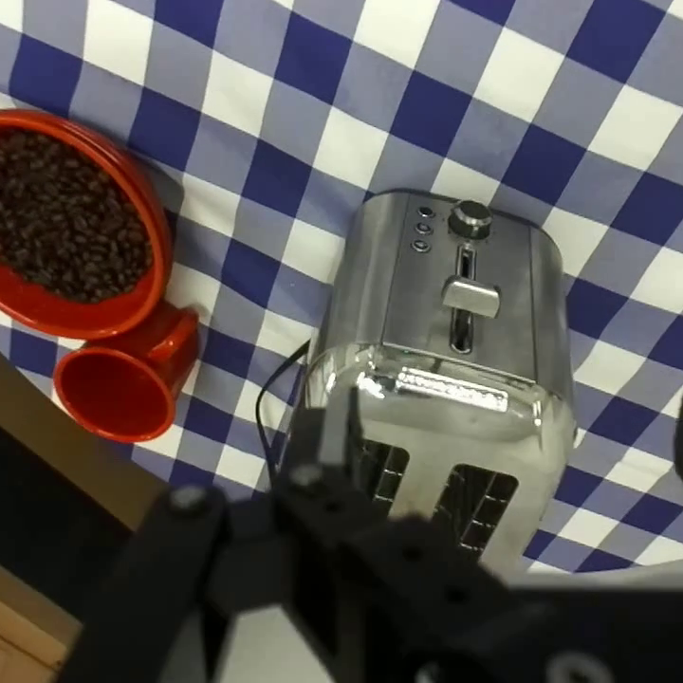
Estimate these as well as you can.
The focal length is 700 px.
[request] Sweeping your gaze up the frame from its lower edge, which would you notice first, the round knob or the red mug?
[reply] the red mug
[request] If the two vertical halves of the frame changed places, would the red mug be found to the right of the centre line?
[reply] yes
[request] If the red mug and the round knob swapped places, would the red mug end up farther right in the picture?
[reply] yes
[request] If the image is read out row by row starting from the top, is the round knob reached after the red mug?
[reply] no
